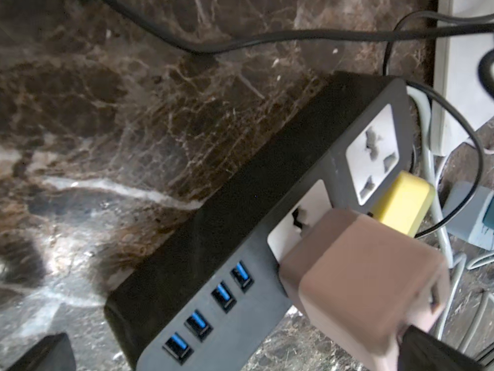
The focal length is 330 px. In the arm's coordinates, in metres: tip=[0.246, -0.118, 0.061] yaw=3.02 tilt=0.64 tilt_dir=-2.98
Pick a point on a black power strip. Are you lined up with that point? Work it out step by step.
Black power strip: at (201, 303)
Where the gripper would land, going straight down: (194, 308)
Error right in the picture: about 0.003 m
Error up in the picture: about 0.000 m
Picture right, in the arm's axes = (cos(yaw), sin(yaw)) = (cos(3.02), sin(3.02)) = (-0.993, 0.121)
Picture up, in the arm's axes = (-sin(yaw), cos(yaw)) = (-0.121, -0.993)
Move = error right * picture right + error up * picture up = 0.003 * (-0.993, 0.121) + 0.000 * (-0.121, -0.993) = (-0.003, 0.000) m
New position = tip + move = (0.246, -0.118) + (-0.003, 0.000) = (0.243, -0.118) m
Distance to move = sqrt((-0.003)^2 + 0.000^2) = 0.003 m
Lined up (within 0.02 m)? 0.003 < 0.02, so yes
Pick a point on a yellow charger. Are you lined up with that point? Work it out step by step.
Yellow charger: at (402, 206)
Where the gripper would land, going straight down: (194, 308)
Error right in the picture: about 0.135 m
Error up in the picture: about -0.001 m
Picture right, in the arm's axes = (cos(yaw), sin(yaw)) = (cos(3.02), sin(3.02)) = (-0.993, 0.121)
Picture up, in the arm's axes = (-sin(yaw), cos(yaw)) = (-0.121, -0.993)
Move = error right * picture right + error up * picture up = 0.135 * (-0.993, 0.121) + (-0.001) * (-0.121, -0.993) = (-0.134, 0.017) m
New position = tip + move = (0.246, -0.118) + (-0.134, 0.017) = (0.112, -0.101) m
Distance to move = sqrt((-0.134)^2 + 0.017^2) = 0.135 m
Lined up (within 0.02 m)? 0.135 >= 0.02, so no
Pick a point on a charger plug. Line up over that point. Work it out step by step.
Charger plug: at (362, 278)
Where the gripper would land, going straight down: (194, 308)
Error right in the picture: about 0.048 m
Error up in the picture: about 0.009 m
Picture right, in the arm's axes = (cos(yaw), sin(yaw)) = (cos(3.02), sin(3.02)) = (-0.993, 0.121)
Picture up, in the arm's axes = (-sin(yaw), cos(yaw)) = (-0.121, -0.993)
Move = error right * picture right + error up * picture up = 0.048 * (-0.993, 0.121) + 0.009 * (-0.121, -0.993) = (-0.049, -0.003) m
New position = tip + move = (0.246, -0.118) + (-0.049, -0.003) = (0.197, -0.121) m
Distance to move = sqrt((-0.049)^2 + (-0.003)^2) = 0.049 m
Lined up to begin with (within 0.02 m)? 0.049 >= 0.02, so no
